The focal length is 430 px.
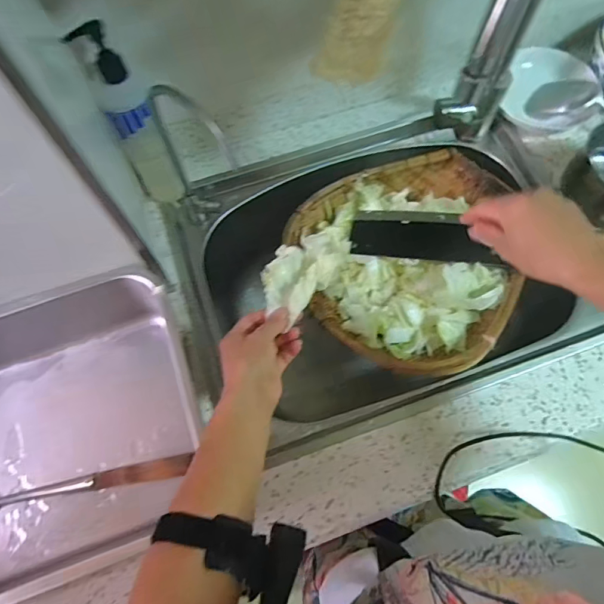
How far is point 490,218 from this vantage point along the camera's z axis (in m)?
0.396

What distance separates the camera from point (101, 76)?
486 mm

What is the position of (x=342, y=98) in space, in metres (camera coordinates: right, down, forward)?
(0.066, -0.326, 0.698)

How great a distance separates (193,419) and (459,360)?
34.4cm

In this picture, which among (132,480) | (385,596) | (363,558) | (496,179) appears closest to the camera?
(385,596)

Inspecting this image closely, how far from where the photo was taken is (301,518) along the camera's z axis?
491mm

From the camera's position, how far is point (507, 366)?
21.25 inches

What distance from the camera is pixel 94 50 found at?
1.541ft

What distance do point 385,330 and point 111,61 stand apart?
46.0cm

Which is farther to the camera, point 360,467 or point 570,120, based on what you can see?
point 570,120

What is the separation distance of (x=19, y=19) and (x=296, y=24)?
373 millimetres

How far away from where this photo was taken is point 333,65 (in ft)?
1.422

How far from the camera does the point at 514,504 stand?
0.610m

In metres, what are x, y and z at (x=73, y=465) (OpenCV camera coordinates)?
(-0.271, 0.194, 0.516)

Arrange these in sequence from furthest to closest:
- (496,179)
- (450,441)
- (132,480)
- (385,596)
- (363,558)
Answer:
(496,179)
(450,441)
(363,558)
(132,480)
(385,596)

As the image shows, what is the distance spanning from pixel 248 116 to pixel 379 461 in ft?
1.724

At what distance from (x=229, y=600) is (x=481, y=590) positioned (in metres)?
0.169

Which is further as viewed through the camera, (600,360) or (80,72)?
(600,360)

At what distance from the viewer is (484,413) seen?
0.526 metres

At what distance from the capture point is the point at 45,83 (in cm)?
44.4

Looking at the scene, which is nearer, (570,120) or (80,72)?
(80,72)

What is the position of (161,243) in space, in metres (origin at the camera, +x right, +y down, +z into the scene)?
(-0.205, -0.086, 0.634)

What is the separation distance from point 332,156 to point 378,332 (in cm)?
31.3
